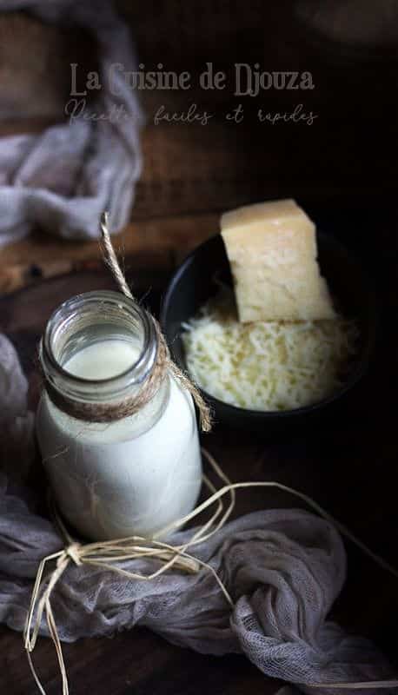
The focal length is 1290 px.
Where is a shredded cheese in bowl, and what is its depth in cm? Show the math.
Location: (265, 358)
Endpoints: (185, 349), (347, 365)
Apparent size = sqrt((347 - 185)**2 + (365 - 349)**2) = 163 px
True size ~ 9.5 cm
Depth = focal length * true size / apparent size = 1290 * 9.5 / 163 = 75.2 cm
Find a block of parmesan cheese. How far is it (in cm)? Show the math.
Location: (275, 263)
Endpoints: (250, 205), (299, 320)
Apparent size = sqrt((299 - 250)**2 + (320 - 205)**2) = 125 px
True size ~ 7.2 cm
Depth = focal length * true size / apparent size = 1290 * 7.2 / 125 = 74.3 cm
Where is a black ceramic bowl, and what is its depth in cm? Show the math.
Location: (204, 287)
Endpoints: (162, 310), (374, 333)
Apparent size = sqrt((374 - 162)**2 + (333 - 310)**2) = 213 px
True size ~ 12.6 cm
Depth = focal length * true size / apparent size = 1290 * 12.6 / 213 = 76.3 cm
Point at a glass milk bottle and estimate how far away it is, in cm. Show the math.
Location: (120, 447)
Endpoints: (83, 294), (139, 534)
Apparent size = sqrt((139 - 83)**2 + (534 - 294)**2) = 246 px
True size ~ 12.0 cm
Depth = focal length * true size / apparent size = 1290 * 12.0 / 246 = 62.9 cm
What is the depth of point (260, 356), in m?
0.755
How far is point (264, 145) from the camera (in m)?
0.874
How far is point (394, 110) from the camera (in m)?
0.820
